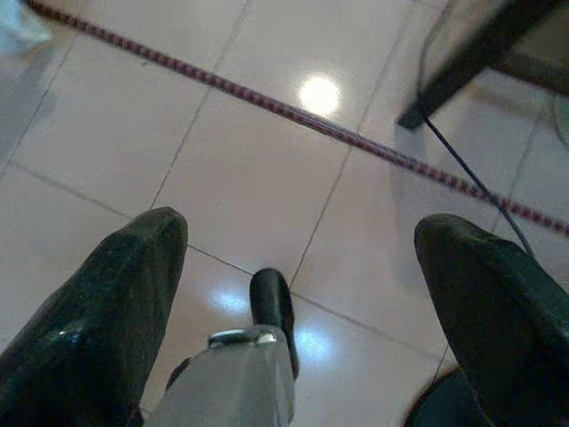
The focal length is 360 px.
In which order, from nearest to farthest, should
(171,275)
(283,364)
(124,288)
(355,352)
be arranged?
1. (124,288)
2. (171,275)
3. (283,364)
4. (355,352)

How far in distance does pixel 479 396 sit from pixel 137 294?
0.07 metres

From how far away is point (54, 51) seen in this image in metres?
0.71

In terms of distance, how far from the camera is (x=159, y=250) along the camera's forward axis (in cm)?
7.9

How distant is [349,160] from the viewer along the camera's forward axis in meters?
0.66

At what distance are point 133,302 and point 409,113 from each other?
63.6 centimetres

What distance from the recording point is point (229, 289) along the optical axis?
65.0 centimetres

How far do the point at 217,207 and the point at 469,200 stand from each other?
1.521 feet

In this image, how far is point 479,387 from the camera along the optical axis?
0.243 feet

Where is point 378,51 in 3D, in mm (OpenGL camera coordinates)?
(185, 305, -681)

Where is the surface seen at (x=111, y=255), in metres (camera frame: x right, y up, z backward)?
(-0.033, -0.009, -0.068)

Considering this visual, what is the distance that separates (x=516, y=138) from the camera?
25.68 inches

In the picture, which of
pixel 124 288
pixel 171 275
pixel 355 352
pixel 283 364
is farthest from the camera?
pixel 355 352

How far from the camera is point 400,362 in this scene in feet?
2.04

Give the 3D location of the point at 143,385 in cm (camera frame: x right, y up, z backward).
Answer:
(-2.9, -3.7, -7.4)

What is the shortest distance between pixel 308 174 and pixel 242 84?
8.47 inches

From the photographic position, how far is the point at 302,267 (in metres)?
0.65

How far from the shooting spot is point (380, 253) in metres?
0.64

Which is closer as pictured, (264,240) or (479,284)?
(479,284)

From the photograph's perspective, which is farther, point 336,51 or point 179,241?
point 336,51

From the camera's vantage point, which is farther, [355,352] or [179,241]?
[355,352]

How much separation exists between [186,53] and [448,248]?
718mm

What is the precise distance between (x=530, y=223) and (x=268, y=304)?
0.49 m
